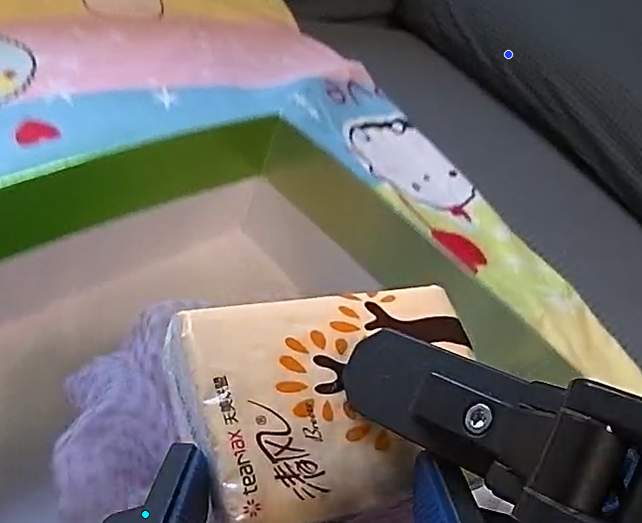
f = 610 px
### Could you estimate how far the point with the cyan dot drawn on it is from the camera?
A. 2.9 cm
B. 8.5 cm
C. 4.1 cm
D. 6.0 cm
B

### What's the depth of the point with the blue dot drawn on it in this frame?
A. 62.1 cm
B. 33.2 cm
A

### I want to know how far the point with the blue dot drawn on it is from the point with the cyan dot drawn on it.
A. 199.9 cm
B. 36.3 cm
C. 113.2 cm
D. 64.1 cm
D

